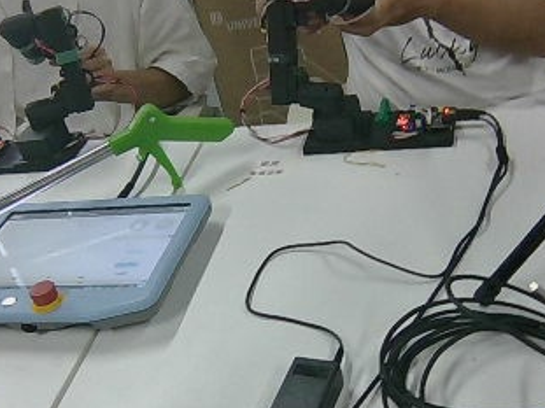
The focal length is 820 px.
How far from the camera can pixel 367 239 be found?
89.8 centimetres

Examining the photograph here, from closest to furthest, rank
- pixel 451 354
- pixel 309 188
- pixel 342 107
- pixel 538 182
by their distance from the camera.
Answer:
pixel 451 354
pixel 538 182
pixel 309 188
pixel 342 107

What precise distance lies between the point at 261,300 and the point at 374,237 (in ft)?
0.479

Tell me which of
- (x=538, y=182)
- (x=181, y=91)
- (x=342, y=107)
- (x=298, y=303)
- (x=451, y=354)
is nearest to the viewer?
(x=451, y=354)

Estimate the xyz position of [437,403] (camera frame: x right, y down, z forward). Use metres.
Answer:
(0.141, 0.171, 0.686)

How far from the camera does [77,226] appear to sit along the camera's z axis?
39.44 inches

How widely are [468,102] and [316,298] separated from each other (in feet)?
2.047

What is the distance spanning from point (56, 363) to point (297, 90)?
480 millimetres

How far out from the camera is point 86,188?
1109mm

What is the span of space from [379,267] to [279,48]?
0.357m

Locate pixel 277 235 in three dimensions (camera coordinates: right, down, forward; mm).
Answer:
(6, 37, 943)

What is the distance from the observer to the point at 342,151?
1061mm

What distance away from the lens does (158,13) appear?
4.882ft

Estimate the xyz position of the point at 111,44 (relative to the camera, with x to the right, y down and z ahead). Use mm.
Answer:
(-283, -279, 1468)

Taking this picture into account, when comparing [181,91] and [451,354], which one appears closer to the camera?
[451,354]

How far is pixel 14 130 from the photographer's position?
1.603m

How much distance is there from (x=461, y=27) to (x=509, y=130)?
0.822 feet

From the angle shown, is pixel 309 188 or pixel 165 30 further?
pixel 165 30

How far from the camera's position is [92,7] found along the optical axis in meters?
1.458

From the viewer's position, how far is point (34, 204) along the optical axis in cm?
107.5

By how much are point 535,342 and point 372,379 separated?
0.149 m

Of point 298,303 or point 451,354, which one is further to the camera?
point 298,303

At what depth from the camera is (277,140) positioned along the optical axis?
1.120 metres
